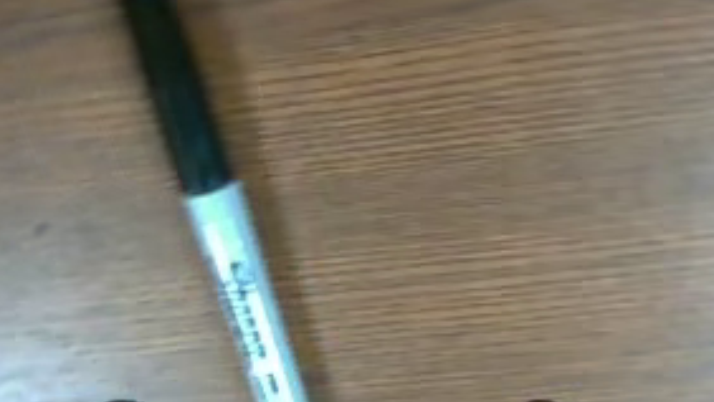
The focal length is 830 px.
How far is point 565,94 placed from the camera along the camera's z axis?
0.581 feet

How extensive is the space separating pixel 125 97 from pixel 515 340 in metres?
0.106

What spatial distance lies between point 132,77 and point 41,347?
2.88 inches

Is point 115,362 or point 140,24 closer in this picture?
point 140,24

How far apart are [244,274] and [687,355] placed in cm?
10.5

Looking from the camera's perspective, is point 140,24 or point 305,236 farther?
point 305,236

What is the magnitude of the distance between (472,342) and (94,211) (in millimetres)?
94

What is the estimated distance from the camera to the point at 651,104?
0.177 m

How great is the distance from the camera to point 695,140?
17.9cm

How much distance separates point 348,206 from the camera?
0.187 meters

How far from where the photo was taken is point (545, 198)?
185 millimetres

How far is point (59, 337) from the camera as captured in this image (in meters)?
0.202

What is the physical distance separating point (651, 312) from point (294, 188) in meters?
0.087

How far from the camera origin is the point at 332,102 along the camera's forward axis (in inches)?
7.08

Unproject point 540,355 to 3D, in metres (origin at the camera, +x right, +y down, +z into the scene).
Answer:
(0.043, 0.036, 0.198)

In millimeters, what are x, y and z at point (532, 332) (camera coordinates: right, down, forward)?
(41, 31, 196)

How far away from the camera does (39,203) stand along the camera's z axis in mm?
191

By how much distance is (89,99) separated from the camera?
0.597ft

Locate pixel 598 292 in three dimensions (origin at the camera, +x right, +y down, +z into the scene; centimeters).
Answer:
(5.5, 2.1, 19.2)
